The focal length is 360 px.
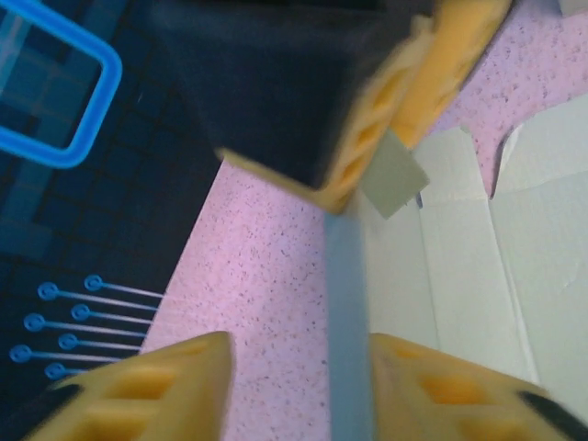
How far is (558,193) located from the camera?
0.596ft

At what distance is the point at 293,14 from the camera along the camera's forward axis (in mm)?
60

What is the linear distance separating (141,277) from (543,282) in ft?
1.33

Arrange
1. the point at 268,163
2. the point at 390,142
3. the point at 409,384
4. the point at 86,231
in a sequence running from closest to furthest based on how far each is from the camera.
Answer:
the point at 409,384
the point at 268,163
the point at 390,142
the point at 86,231

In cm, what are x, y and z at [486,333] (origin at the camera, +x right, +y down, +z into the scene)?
(10.0, 5.9, 18.5)

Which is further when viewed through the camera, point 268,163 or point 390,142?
point 390,142

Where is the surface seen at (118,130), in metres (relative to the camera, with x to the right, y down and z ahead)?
(-0.186, -0.096, 0.377)

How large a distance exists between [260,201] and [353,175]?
10.98 inches

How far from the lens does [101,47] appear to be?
13.76 inches

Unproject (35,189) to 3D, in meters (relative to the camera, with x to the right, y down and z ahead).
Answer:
(-0.255, -0.030, 0.350)

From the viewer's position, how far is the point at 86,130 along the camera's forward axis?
1.184 feet

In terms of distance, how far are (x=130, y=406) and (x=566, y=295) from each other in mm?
190

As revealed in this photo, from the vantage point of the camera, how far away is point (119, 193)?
395 millimetres

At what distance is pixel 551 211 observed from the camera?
18.1 centimetres

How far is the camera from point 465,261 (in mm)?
204

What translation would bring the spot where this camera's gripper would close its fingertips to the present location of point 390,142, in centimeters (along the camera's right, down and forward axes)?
(3.1, -6.0, 2.7)

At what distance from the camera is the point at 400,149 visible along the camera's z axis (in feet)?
0.40

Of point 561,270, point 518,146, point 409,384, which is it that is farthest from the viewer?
point 518,146

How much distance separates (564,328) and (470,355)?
45 mm

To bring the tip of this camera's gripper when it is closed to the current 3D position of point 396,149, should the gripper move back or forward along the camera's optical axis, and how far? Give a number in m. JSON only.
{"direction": "forward", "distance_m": 0.029}

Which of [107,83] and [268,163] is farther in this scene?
[107,83]

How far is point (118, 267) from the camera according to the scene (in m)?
0.41

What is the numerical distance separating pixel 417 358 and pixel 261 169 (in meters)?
0.06

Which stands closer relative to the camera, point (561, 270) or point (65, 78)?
point (561, 270)

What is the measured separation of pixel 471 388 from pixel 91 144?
40.1 cm

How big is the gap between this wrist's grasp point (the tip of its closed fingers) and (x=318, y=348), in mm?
176

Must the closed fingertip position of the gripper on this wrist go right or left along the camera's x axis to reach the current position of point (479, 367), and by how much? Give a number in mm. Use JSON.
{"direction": "right", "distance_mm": 35}
